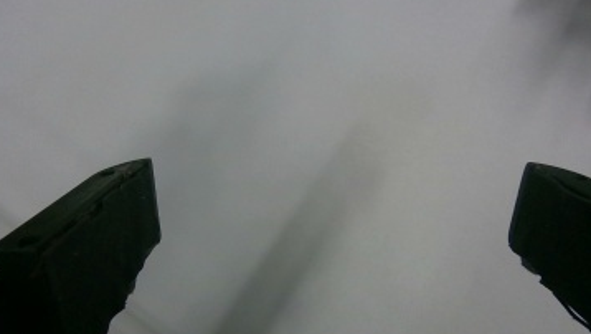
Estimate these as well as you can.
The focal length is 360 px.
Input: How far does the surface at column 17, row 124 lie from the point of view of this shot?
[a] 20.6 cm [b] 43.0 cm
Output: a
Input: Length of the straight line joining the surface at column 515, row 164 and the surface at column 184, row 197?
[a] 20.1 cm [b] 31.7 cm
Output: a
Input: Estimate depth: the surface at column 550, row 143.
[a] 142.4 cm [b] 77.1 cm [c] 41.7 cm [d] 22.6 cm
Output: d
